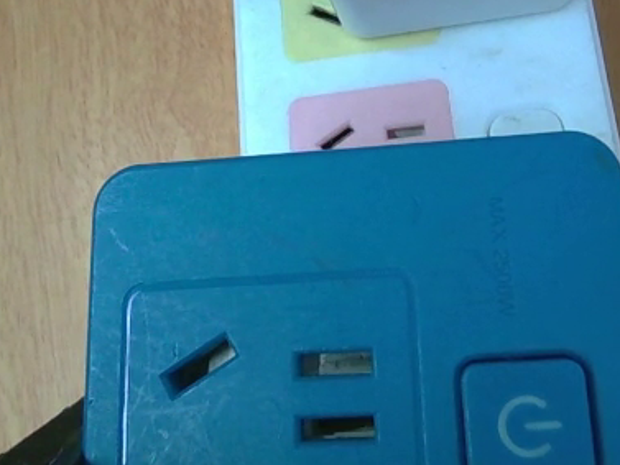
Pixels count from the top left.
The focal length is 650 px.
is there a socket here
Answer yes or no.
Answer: Yes.
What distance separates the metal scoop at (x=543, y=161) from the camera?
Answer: I don't see the metal scoop anywhere in the frame.
